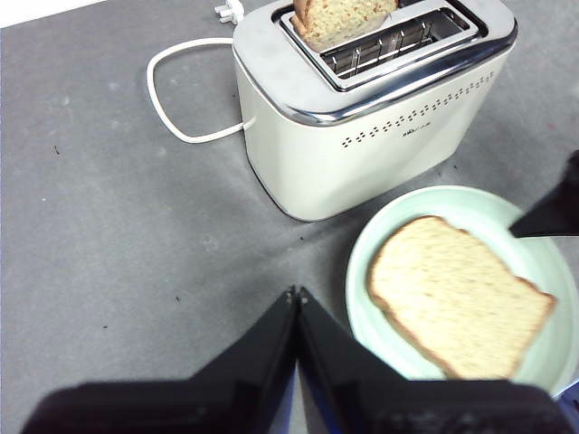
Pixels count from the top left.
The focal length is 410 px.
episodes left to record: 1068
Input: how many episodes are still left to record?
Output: There are 1068 episodes left to record.
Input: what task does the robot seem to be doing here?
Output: It seems to be moving bread between a plate and a toaster.
Input: In the actual world, the plate seen at (398, 217) is how far from pixel (437, 363)?
Output: around 0.139m
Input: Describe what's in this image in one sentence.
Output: A cream and silver toaster with bread in its slot sits on a dark grey surface next to a pale green-blue plate holding sliced bread, with dark gripper parts at the edge of the view.
